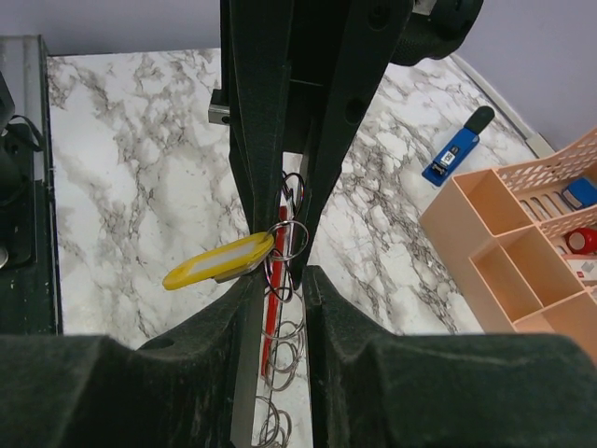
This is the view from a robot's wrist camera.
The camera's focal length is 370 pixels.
The yellow key has a width of 1.3 centimeters.
The depth at the yellow key is 13.4 centimeters.
The real-world length of the yellow key comes to approximately 4.4 centimeters.
In this image, the depth of the red bar is roughly 15.9 centimeters.
